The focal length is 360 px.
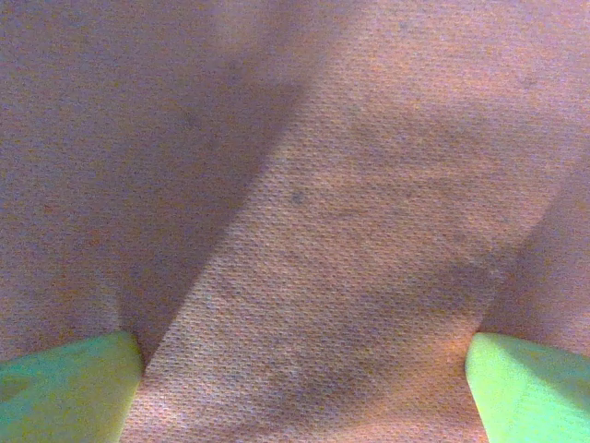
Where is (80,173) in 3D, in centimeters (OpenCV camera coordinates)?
(-5.3, -1.2, 8.9)

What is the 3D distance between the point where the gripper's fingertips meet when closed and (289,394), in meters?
0.012

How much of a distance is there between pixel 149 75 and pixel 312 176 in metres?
0.047

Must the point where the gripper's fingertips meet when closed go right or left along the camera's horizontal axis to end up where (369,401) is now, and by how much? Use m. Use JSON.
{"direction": "right", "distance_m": 0.018}

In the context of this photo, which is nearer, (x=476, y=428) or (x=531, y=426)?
(x=531, y=426)

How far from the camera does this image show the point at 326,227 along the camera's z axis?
0.096m

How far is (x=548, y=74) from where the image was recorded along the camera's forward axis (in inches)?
3.54

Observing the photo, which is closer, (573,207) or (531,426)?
(531,426)

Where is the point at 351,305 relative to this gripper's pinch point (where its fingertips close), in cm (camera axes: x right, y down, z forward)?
(1.4, -1.1, 0.4)

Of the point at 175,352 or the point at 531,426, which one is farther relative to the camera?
the point at 175,352

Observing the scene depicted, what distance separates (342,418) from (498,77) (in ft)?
0.319

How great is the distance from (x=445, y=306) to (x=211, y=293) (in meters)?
0.063

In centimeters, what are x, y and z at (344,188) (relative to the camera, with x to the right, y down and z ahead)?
(1.3, -0.9, 9.6)

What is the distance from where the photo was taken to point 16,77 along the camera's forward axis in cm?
8.5

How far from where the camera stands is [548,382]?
66 millimetres

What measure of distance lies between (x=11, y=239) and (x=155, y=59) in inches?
2.34

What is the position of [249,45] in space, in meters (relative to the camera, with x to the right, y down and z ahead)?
(-0.011, -0.043, 0.087)

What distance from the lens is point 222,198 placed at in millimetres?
94

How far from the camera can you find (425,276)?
0.096 metres

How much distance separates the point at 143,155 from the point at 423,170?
7.3cm

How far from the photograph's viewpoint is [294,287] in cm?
9.6

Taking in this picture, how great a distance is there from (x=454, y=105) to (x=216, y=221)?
70mm

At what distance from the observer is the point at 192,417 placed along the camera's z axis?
0.308 feet

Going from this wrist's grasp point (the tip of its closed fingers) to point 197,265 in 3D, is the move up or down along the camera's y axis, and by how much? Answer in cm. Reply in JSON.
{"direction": "up", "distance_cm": 2.2}

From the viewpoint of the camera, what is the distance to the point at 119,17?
0.083 metres
